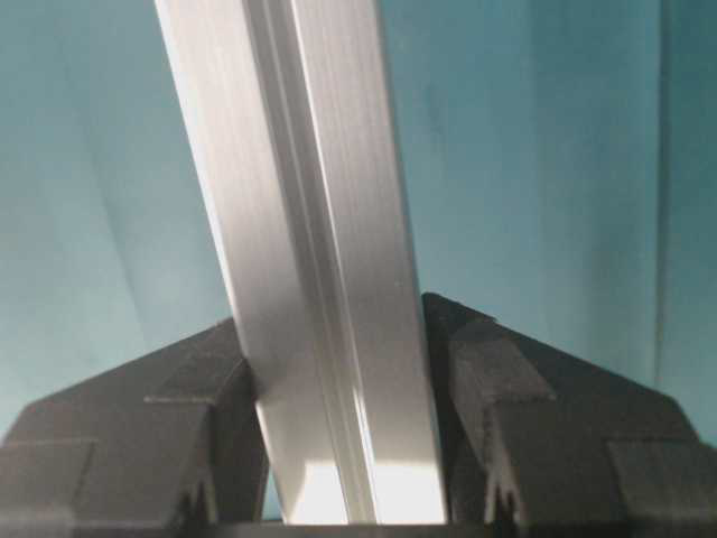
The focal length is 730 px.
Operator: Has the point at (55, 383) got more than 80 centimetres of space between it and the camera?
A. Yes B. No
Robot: B.
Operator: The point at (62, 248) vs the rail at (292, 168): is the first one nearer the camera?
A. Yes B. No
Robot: B.
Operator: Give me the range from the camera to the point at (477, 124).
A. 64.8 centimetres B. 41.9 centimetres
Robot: B.
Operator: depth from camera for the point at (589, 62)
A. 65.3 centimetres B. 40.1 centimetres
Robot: B.
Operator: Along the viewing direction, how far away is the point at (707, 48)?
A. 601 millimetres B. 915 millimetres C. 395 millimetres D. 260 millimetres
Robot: C.
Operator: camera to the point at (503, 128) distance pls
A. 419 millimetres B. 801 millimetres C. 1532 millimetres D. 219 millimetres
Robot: A.
